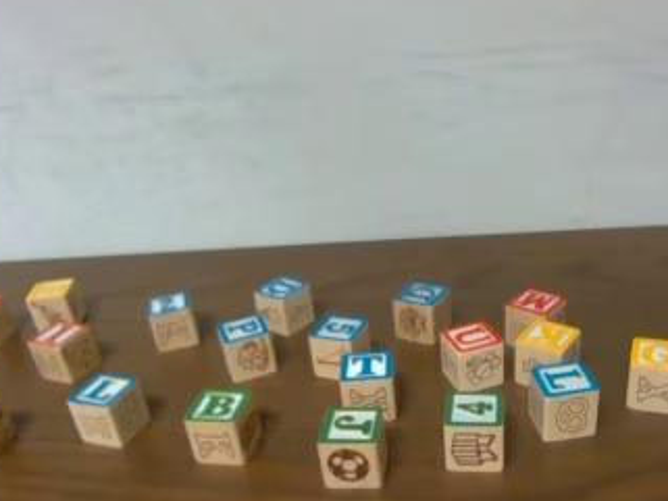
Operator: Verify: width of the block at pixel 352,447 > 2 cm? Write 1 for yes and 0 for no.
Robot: 1
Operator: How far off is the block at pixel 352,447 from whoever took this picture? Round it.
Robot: Approximately 13 in.
